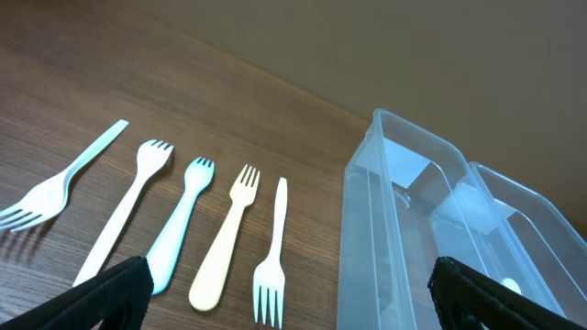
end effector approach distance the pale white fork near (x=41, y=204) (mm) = 109
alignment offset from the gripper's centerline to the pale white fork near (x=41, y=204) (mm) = left 183 and down 48
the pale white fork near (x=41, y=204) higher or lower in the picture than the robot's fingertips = higher
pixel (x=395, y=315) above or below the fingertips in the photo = below
